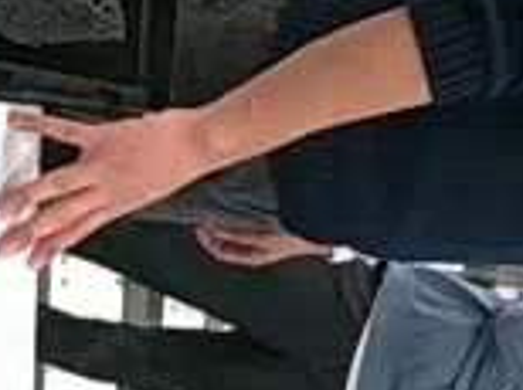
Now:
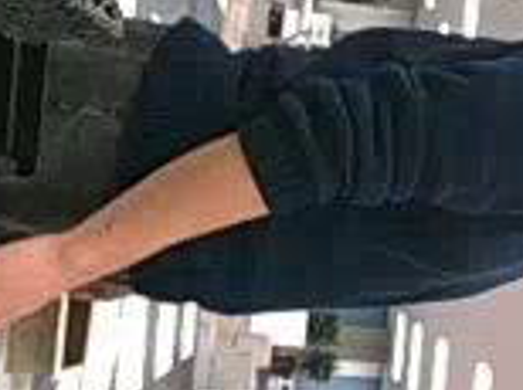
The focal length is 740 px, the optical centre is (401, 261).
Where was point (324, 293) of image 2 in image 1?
[490, 236]
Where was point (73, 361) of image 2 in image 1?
hidden
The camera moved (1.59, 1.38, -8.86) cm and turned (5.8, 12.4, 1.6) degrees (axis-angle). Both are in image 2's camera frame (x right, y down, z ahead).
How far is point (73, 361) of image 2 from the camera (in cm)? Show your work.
In image 1: hidden, so can't triangulate
Depth by eye ~ 281.7 cm
